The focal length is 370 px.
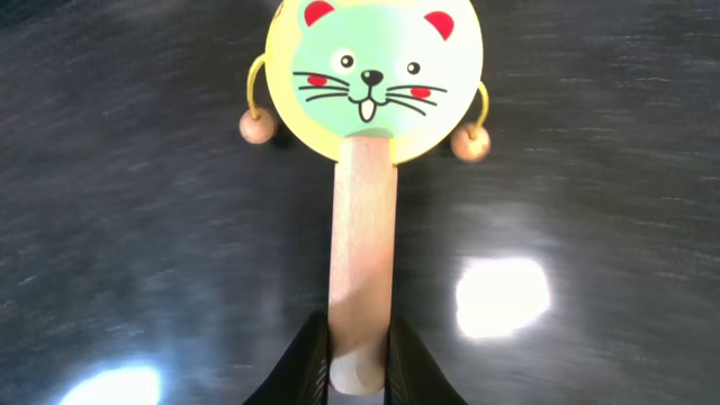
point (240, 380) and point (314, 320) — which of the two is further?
point (240, 380)

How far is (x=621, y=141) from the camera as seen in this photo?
0.134 metres

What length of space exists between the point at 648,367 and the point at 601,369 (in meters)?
0.016

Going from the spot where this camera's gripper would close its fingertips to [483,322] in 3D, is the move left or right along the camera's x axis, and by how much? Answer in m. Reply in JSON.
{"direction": "right", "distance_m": 0.047}

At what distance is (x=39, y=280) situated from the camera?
0.497ft

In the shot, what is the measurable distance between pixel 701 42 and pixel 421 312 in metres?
0.141

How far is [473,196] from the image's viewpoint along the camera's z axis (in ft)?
0.453

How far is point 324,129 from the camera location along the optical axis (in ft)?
0.283

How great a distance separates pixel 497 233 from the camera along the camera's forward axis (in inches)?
5.40

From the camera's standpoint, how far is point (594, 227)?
13.5 cm

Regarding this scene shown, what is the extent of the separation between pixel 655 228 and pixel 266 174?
5.76 inches

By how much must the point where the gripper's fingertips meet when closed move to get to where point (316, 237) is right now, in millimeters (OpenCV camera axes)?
(-16, -18, 41)

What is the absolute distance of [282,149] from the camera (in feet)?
0.465

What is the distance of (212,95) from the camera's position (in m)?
0.145

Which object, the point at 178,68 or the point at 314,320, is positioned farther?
the point at 178,68

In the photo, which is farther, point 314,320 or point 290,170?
point 290,170

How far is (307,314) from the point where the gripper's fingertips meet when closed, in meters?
0.048

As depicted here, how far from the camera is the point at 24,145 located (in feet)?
0.498

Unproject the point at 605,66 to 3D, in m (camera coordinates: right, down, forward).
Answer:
(0.091, -0.051, 0.134)

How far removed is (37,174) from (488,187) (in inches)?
7.17

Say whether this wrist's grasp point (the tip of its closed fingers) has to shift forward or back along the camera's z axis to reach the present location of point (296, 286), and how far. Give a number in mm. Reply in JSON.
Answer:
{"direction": "forward", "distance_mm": 43}

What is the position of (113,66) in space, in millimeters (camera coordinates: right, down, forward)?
(-99, -57, 148)

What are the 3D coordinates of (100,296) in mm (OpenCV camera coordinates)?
(-105, 37, 149)

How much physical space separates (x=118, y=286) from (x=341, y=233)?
11.3cm

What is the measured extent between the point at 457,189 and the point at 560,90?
5.3 cm
